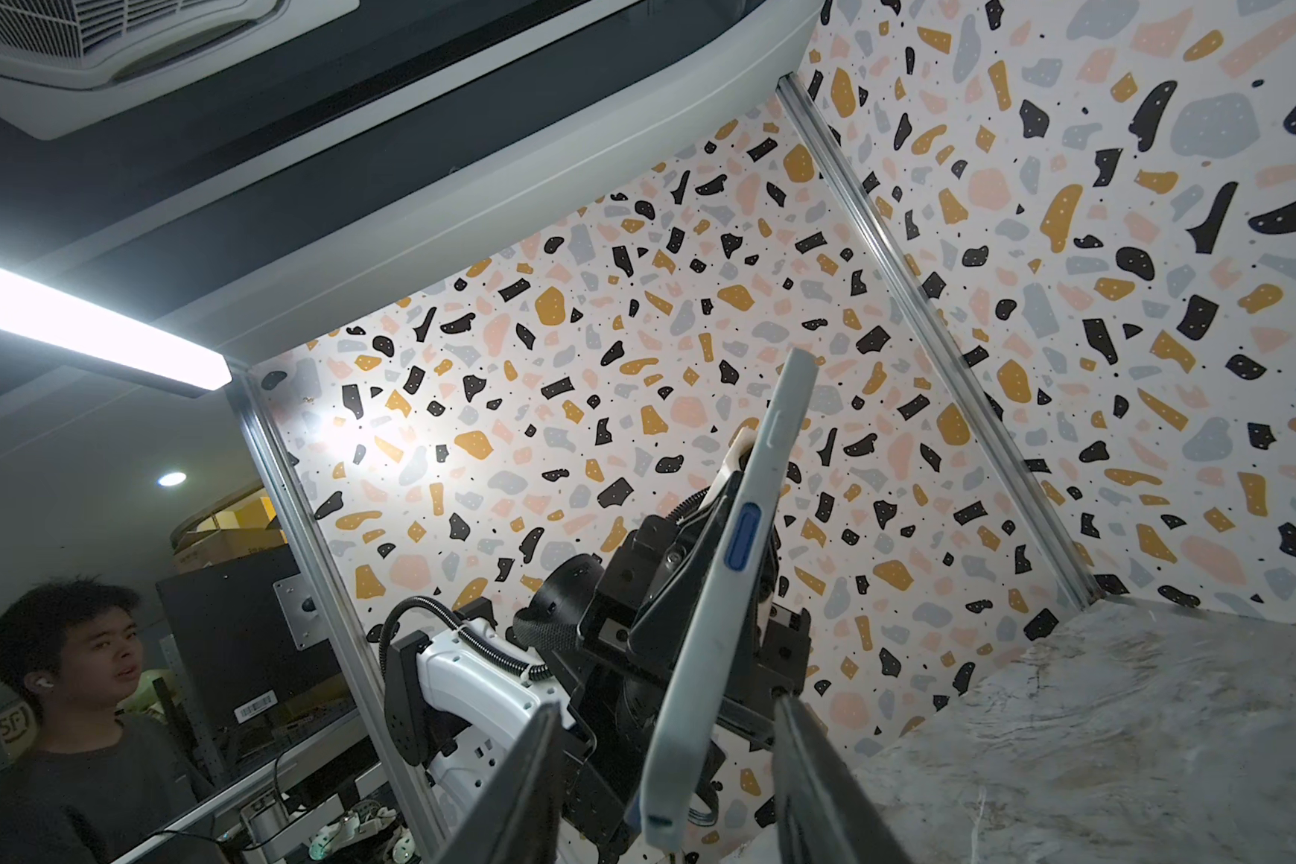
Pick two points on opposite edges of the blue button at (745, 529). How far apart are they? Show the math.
Actual size ≈ 1.8 cm
Opposite edges: (733, 569), (754, 504)
Size in the image = sqrt((754 - 733)^2 + (569 - 504)^2) = 68 px
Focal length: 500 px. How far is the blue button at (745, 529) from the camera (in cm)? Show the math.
Depth = focal length * actual size / size in the image = 500 * 1.8 / 68 = 13.2 cm
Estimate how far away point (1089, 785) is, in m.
0.490
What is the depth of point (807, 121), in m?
0.874
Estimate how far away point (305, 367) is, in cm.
81.6
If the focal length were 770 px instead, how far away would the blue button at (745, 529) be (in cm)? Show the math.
Depth = focal length * actual size / size in the image = 770 * 1.8 / 68 = 20.4 cm
